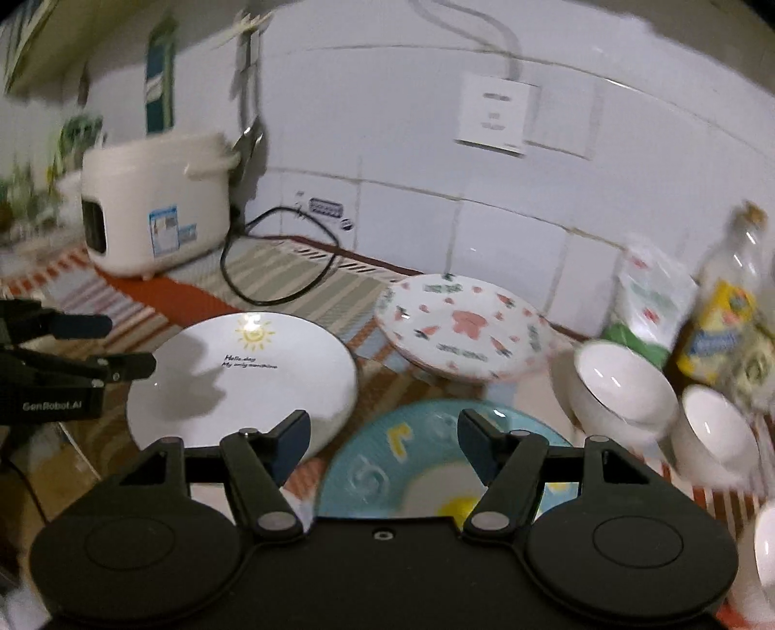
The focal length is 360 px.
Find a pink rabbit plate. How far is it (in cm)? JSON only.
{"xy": [464, 329], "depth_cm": 41.3}
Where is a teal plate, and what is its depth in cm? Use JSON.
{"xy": [405, 466], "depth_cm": 25.5}
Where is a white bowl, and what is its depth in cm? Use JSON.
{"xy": [623, 399], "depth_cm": 30.9}
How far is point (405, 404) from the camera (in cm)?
31.8
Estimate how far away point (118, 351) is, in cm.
33.4
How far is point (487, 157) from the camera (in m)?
0.402
